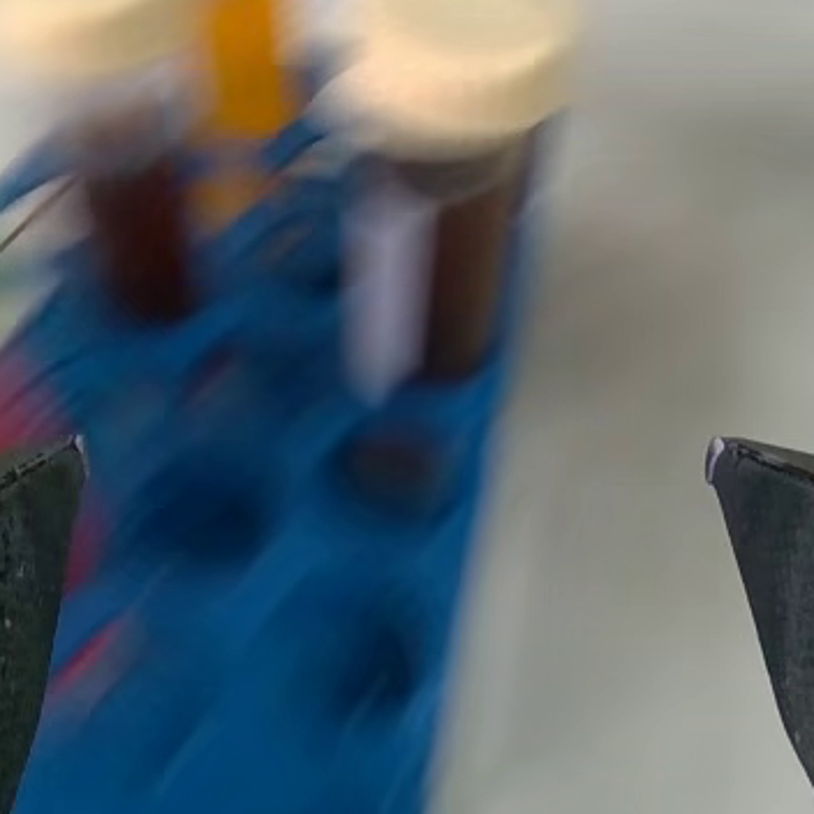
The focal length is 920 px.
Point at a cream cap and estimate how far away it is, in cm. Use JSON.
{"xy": [459, 38], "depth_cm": 14.7}
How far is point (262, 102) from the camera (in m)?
0.25
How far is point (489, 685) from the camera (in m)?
0.19
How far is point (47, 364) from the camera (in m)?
0.21
